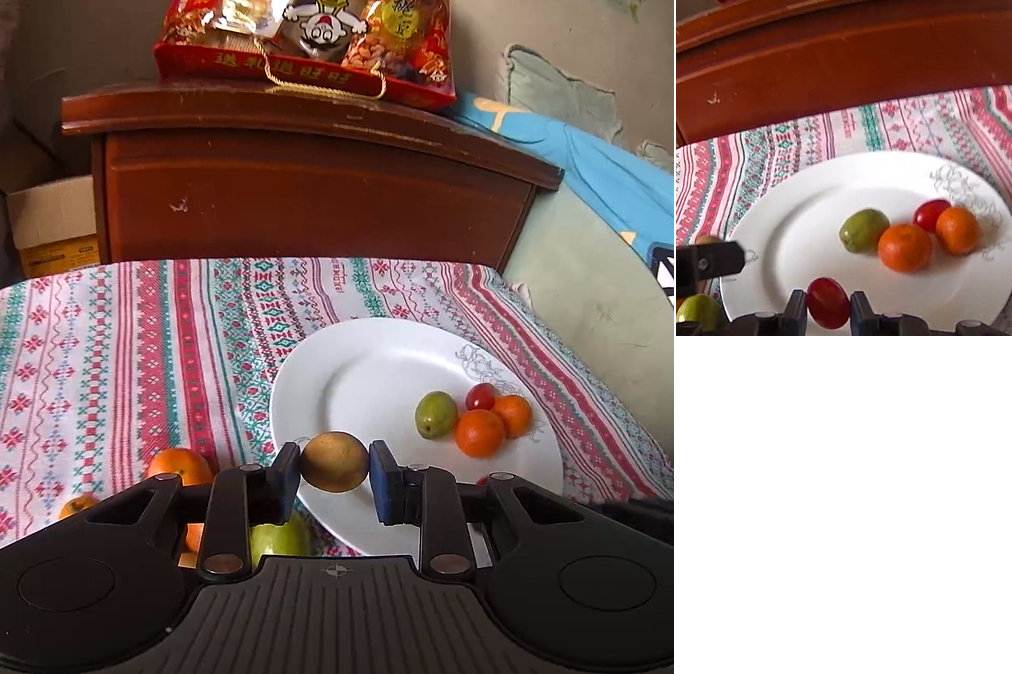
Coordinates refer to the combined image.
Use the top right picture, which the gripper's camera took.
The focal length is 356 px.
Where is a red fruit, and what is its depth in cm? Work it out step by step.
Pixel: (829, 303)
Edge pixels: (819, 278), (836, 328)
Apparent span = sqrt((836 - 819)^2 + (328 - 278)^2) = 53 px
True span: about 2.2 cm
Depth = focal length * true span / apparent span = 356 * 2.2 / 53 = 14.8 cm
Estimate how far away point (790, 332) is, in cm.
9.8
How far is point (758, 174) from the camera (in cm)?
35.6
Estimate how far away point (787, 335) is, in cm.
9.6
